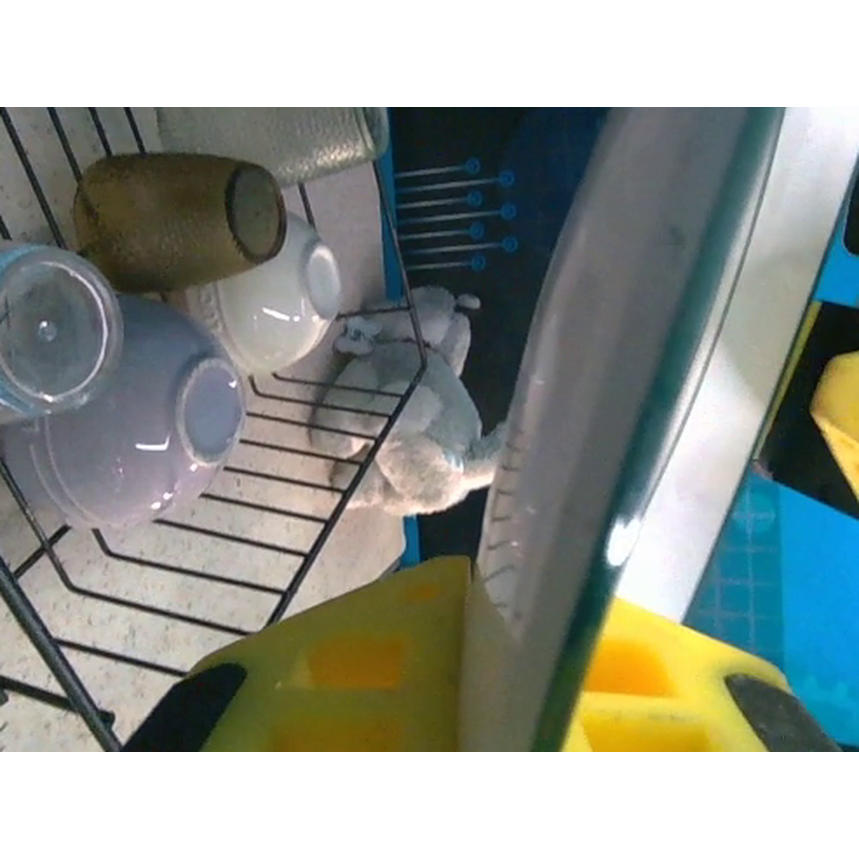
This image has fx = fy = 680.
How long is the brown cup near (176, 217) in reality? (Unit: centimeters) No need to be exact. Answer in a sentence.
At its longest, the brown cup near (176, 217) measures roughly 10 centimeters.
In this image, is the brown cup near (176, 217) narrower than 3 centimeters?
nope
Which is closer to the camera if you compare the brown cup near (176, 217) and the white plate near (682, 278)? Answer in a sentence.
From the camera's viewpoint, the closer of the brown cup near (176, 217) and the white plate near (682, 278) is the white plate.
